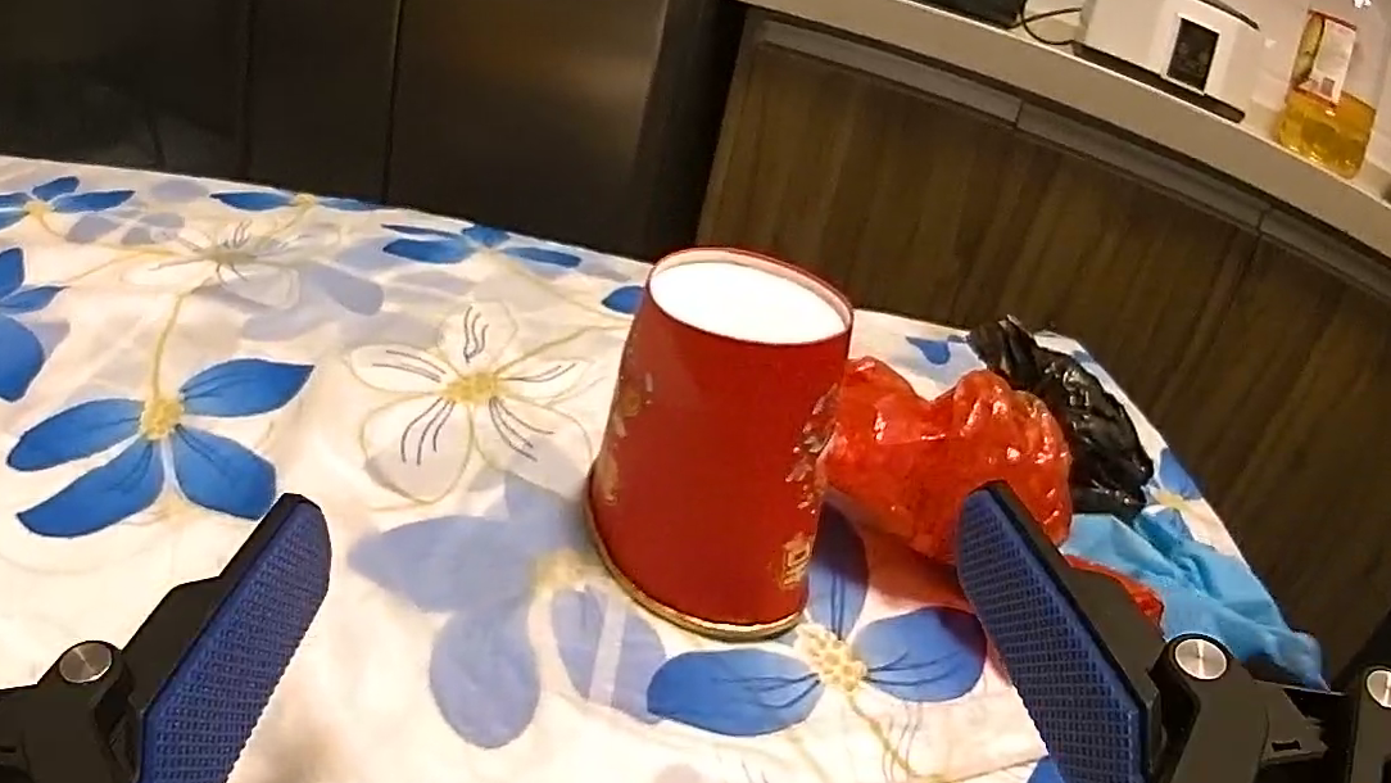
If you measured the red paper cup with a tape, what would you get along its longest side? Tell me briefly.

In real life, the red paper cup is about 0.101m long.

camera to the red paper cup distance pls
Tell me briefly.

From the viewpoint of this photo, the red paper cup is 0.183m away.

